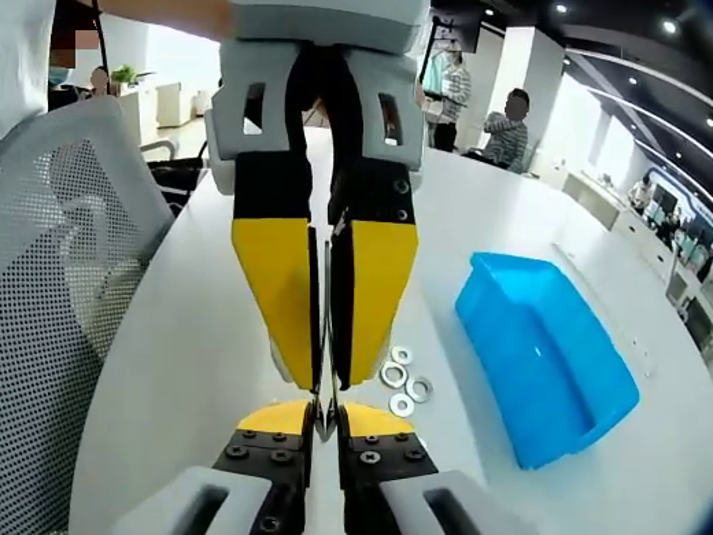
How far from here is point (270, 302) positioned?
2.79 inches

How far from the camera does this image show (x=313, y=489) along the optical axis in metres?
0.111

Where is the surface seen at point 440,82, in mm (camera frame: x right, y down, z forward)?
(580, -1199, 1563)

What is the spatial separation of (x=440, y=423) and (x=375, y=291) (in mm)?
126

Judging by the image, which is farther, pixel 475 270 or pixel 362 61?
pixel 475 270

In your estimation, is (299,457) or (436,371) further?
(436,371)

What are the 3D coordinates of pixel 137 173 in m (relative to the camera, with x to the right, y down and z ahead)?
(-0.208, -0.094, 0.211)

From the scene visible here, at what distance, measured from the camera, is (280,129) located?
80mm

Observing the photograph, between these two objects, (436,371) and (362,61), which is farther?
(436,371)

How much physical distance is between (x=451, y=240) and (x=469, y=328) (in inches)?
5.87

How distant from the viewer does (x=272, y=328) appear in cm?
7.1

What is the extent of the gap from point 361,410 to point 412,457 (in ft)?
0.126

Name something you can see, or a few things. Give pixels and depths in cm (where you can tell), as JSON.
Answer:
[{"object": "blue rectangular plastic container", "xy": [546, 350]}, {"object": "white table", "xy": [204, 391], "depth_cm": 13.6}]

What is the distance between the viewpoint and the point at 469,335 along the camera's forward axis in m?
0.216

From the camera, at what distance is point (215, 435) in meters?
0.119

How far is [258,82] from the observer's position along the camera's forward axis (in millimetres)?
82

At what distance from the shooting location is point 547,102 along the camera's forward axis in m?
3.039

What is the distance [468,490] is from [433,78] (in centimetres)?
204.7
